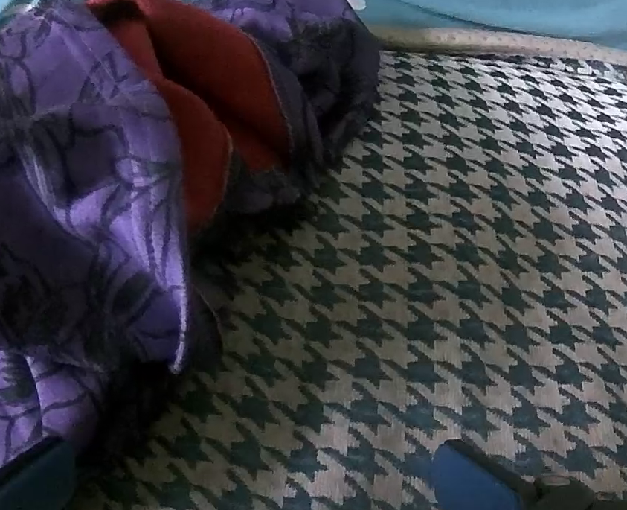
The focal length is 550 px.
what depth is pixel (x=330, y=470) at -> 0.21 m
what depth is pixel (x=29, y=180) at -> 0.17 m
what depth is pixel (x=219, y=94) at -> 0.25 m
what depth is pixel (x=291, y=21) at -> 0.31 m
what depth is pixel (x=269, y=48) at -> 0.28 m
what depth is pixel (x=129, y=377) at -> 0.20 m
